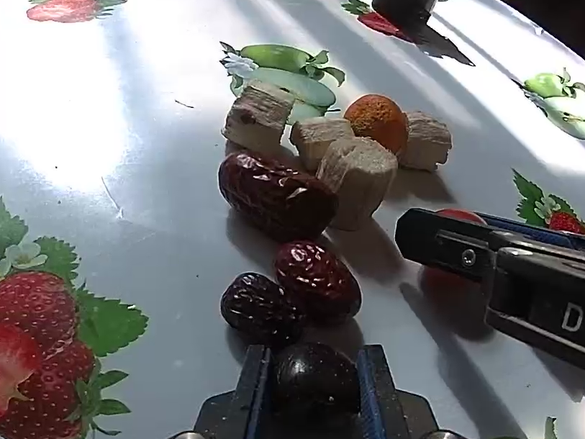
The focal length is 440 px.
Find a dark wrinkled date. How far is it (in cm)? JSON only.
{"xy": [279, 197], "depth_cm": 14.8}
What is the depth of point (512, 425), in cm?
14.0
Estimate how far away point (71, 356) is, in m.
0.11
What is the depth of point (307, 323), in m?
0.14
